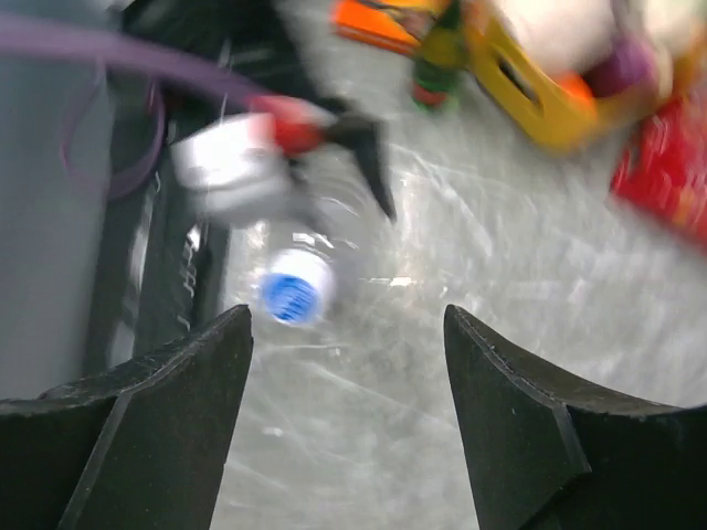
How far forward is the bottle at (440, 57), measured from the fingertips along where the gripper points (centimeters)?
38.9 centimetres
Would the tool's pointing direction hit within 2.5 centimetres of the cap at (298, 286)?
no
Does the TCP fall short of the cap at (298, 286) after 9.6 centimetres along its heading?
no
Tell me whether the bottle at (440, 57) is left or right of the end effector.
right
